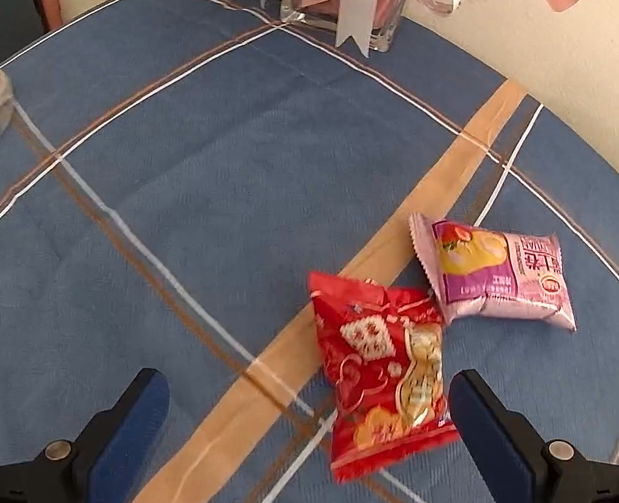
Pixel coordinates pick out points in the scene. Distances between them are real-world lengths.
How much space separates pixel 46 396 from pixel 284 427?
0.387ft

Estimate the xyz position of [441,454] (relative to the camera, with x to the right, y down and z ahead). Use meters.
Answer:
(0.065, 0.098, 0.155)

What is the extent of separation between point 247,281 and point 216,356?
0.132 feet

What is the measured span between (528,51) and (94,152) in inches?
16.66

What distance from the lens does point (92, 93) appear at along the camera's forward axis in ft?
0.764

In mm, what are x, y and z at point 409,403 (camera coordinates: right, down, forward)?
(37, 56, 127)

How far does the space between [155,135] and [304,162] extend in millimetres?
99

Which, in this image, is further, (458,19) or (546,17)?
(458,19)

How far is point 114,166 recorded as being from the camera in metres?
0.203

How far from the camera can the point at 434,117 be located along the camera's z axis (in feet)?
0.868

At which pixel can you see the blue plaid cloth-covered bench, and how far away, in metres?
[162, 231], 0.188 metres

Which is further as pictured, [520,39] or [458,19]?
[458,19]

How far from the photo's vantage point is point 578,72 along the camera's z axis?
0.290m

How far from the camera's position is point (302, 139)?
0.758 feet

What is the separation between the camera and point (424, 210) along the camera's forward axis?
0.710 ft

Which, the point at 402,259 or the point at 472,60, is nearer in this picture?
the point at 402,259

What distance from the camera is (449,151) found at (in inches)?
9.72

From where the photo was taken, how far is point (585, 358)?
18.7cm
